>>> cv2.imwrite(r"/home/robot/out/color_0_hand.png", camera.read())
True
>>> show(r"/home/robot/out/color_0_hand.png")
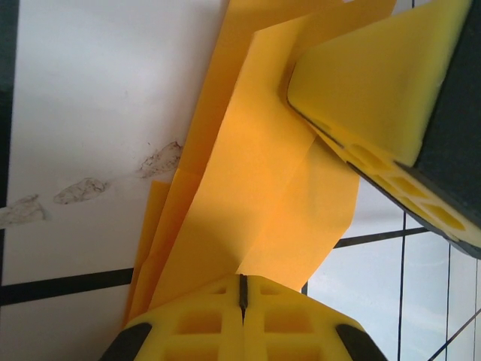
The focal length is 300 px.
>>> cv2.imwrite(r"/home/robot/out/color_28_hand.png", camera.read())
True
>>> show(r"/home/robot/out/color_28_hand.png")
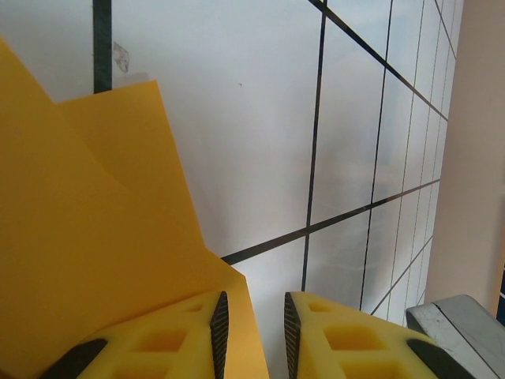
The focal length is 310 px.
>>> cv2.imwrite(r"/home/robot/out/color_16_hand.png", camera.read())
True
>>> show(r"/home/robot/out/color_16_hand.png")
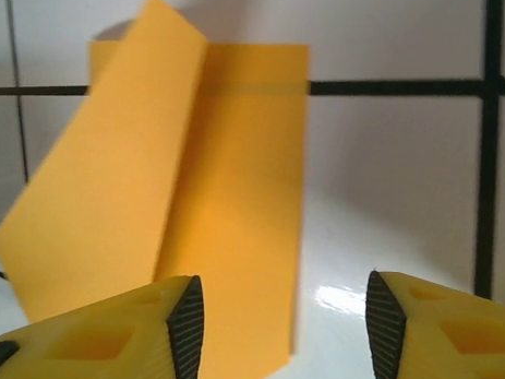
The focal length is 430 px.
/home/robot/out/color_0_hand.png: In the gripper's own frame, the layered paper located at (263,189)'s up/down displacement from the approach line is 3.0 cm up.
